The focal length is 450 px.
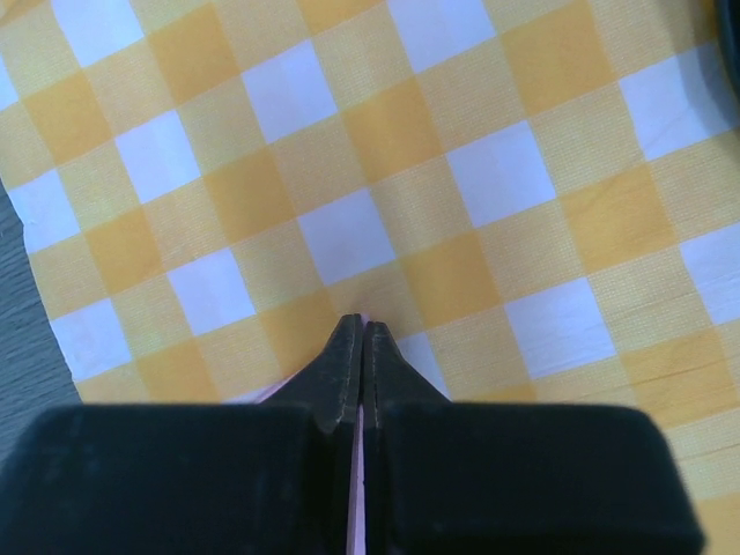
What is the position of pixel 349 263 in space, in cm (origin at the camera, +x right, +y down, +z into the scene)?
(-0.7, -0.5, 14.8)

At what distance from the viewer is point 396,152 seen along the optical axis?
142mm

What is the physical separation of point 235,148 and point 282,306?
5.5 centimetres

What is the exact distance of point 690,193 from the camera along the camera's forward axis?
5.03 inches

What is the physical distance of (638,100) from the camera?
128mm

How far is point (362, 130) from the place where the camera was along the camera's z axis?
143 millimetres

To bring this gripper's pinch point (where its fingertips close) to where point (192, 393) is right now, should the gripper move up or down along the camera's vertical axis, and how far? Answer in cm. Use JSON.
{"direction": "down", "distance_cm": 2.4}

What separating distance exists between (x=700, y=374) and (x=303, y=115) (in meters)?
0.144

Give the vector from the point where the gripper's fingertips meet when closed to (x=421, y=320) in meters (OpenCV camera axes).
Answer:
(0.019, -0.004, -0.003)

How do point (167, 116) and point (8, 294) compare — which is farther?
point (8, 294)

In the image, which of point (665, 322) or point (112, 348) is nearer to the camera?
point (665, 322)

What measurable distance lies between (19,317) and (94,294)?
41 mm

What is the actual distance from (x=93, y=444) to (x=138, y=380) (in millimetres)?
152

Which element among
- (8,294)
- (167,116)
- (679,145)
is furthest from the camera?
(8,294)

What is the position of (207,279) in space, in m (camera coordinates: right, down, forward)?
(-0.057, 0.001, 0.158)

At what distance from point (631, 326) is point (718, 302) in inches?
0.94

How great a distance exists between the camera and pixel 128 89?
0.155 m

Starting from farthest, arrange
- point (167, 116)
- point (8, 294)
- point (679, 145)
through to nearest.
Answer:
point (8, 294) > point (167, 116) > point (679, 145)

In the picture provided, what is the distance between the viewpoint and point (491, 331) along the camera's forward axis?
14.2 cm

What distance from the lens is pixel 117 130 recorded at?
0.516 feet

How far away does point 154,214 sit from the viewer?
159 mm

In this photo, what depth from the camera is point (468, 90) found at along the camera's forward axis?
136mm

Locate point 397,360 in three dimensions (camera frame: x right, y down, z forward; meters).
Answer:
(0.006, 0.019, 0.104)

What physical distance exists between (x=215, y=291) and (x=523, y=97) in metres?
0.118

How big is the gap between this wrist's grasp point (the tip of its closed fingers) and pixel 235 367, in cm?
4.8

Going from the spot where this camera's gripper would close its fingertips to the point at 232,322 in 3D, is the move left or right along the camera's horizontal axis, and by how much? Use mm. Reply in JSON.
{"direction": "left", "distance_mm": 46}
